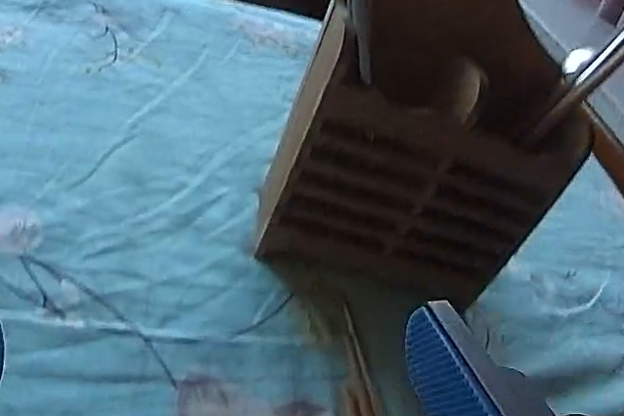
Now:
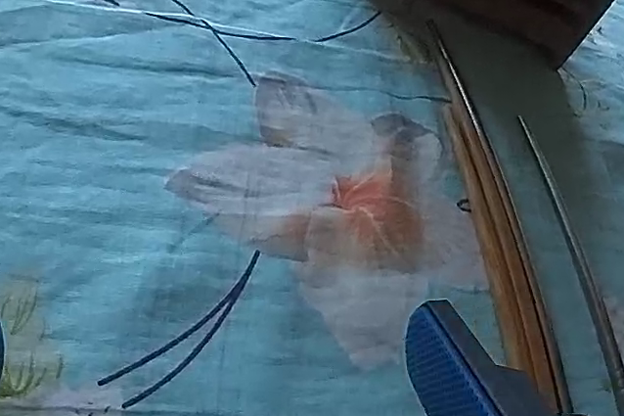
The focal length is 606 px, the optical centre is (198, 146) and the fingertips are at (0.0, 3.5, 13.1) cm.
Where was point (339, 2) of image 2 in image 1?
[257, 289]
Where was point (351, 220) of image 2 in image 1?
out of view
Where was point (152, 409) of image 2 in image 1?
out of view
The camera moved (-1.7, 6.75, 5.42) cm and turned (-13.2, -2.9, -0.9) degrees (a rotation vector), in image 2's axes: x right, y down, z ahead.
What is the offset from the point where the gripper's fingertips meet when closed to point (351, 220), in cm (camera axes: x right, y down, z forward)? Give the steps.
In image 1: out of view, so can't triangulate
Estimated depth ≈ 18.7 cm
Right of the camera ≈ 4.9 cm
Down from the camera ≈ 2.4 cm
From the fingertips = (right, down, depth) - fingertips = (4.9, 2.4, 18.7) - (0.0, 3.5, 13.1) = (4.9, -1.1, 5.6) cm
Is that point where the fingertips would close? no
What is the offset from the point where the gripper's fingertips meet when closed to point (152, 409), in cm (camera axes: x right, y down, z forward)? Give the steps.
In image 1: out of view, so can't triangulate
Estimated depth ≈ 13.6 cm
Right of the camera ≈ -1.1 cm
Down from the camera ≈ 6.4 cm
From the fingertips = (right, down, depth) - fingertips = (-1.1, 6.4, 13.6) - (0.0, 3.5, 13.1) = (-1.1, 2.9, 0.5) cm
Is that point where the fingertips would close? no
